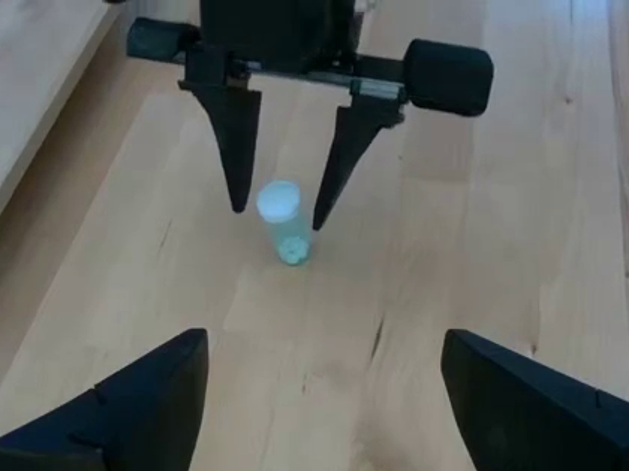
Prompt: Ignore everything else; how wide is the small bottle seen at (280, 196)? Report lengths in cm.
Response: About 2.5 cm

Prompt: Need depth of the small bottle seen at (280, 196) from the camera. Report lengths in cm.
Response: About 28.4 cm

